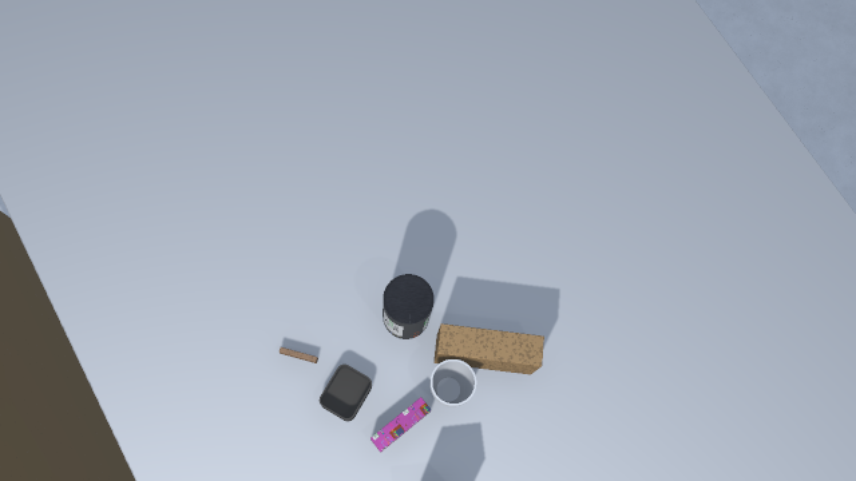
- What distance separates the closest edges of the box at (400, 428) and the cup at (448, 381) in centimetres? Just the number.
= 1.3
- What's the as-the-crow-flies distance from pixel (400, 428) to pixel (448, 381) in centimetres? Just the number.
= 10.1
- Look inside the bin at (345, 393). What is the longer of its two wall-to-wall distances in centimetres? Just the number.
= 6.1
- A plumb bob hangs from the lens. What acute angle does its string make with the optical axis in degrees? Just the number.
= 17
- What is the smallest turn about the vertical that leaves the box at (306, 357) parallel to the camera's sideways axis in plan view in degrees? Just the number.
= 15
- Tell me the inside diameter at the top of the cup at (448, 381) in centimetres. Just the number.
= 5.5
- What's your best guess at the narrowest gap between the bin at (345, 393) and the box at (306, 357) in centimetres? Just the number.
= 3.1
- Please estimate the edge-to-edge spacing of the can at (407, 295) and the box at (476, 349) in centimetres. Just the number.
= 1.8
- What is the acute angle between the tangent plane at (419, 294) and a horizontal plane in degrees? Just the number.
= 0
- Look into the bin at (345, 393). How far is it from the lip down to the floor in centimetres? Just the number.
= 2.5
